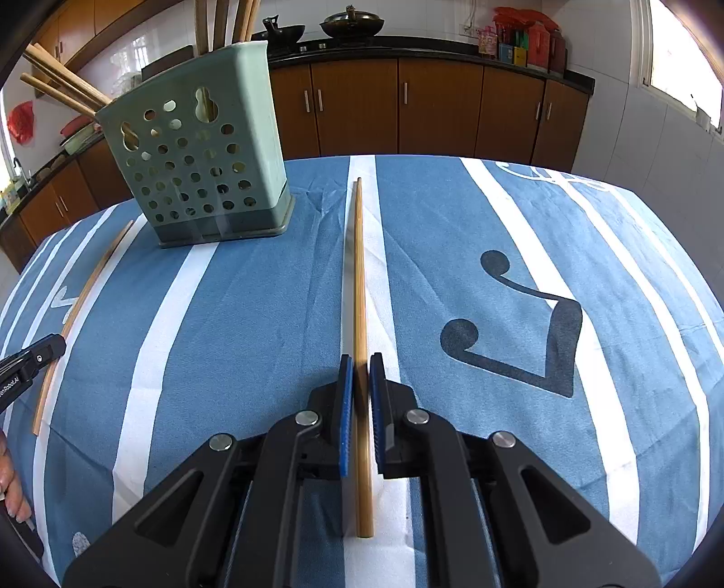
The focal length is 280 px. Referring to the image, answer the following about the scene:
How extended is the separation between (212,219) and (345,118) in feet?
3.814

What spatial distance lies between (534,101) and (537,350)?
1546 mm

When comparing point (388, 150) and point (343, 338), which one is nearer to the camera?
point (343, 338)

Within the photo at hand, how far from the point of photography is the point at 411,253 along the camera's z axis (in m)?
0.183

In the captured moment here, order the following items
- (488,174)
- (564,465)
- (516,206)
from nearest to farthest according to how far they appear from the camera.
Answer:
(564,465) < (516,206) < (488,174)

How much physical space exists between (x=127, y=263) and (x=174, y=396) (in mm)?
170

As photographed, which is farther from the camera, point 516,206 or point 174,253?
point 516,206

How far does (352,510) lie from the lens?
0.088 meters

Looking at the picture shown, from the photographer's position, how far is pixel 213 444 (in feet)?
0.206

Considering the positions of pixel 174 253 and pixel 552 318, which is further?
pixel 174 253

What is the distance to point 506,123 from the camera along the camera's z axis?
1.098 m

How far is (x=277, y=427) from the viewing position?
7.3 cm

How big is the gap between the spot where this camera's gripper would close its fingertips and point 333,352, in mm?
19

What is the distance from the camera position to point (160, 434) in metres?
0.104

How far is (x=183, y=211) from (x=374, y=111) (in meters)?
1.187

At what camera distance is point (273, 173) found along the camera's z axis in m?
0.179

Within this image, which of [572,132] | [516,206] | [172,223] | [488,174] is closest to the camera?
[172,223]

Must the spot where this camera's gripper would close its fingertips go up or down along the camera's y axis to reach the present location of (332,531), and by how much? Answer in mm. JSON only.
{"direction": "down", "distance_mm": 59}

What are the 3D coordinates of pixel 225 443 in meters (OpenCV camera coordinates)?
(-0.039, 0.043, 0.064)

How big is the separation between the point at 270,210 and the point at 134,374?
0.486ft

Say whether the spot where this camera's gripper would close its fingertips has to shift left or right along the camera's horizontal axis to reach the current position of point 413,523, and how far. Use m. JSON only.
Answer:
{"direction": "right", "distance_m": 0.020}

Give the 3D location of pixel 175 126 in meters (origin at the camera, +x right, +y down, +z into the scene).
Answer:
(-0.120, -0.107, 0.125)

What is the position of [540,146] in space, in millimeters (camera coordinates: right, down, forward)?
(1002, -830, 1173)

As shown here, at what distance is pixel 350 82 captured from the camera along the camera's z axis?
0.954 meters

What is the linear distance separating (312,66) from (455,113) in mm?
693

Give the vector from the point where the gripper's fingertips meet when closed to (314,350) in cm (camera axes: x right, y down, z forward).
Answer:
(-2.5, -0.8, 0.9)

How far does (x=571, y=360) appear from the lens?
0.403ft
